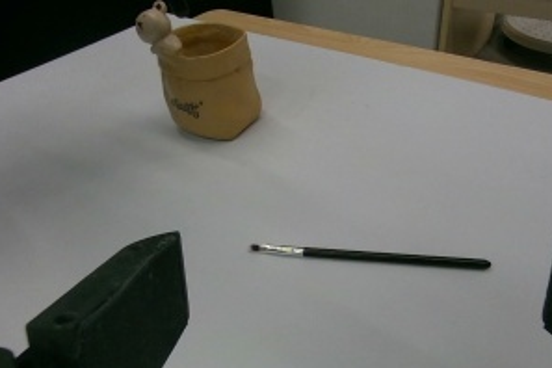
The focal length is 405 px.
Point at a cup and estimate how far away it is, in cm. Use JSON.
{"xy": [207, 79], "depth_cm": 31.7}
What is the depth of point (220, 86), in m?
0.324
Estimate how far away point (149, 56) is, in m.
0.507
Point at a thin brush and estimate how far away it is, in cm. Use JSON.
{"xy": [372, 253], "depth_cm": 25.2}
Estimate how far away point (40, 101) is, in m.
0.439
